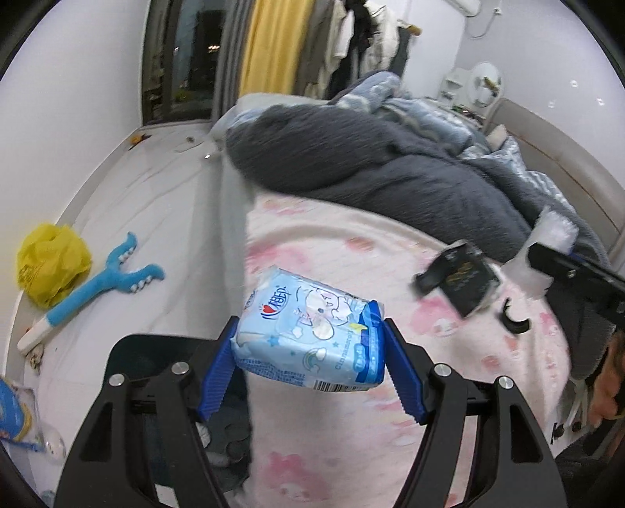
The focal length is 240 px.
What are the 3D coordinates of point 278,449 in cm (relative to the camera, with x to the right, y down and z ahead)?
(-2.5, 14.8, 14.2)

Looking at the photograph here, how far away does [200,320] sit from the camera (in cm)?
60.8

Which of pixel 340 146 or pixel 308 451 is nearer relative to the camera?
pixel 308 451

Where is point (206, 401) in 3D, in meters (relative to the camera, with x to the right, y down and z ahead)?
(-0.034, 0.047, 0.064)

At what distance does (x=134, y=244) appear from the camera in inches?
28.19

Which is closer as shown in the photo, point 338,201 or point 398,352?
point 398,352

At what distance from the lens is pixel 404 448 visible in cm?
11.6

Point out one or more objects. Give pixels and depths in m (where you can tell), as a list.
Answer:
- light blue tissue pack [308,336]: 0.098 m
- yellow bag [50,266]
- dark bin [129,351]: 0.271 m
- blue toy [101,283]
- black box [460,279]: 0.211 m
- pink sheet [351,253]: 0.234 m

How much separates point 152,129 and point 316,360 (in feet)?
7.64

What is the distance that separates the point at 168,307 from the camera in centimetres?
60.7

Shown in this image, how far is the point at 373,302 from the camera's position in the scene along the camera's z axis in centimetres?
12.6

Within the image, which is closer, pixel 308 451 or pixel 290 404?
pixel 308 451

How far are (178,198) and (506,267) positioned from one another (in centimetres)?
117.3

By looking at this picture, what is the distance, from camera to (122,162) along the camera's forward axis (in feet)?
3.80

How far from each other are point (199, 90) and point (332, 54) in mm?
1217

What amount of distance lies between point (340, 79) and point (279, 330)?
193.3 centimetres

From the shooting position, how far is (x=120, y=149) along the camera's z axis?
1183 millimetres

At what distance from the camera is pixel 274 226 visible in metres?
0.24
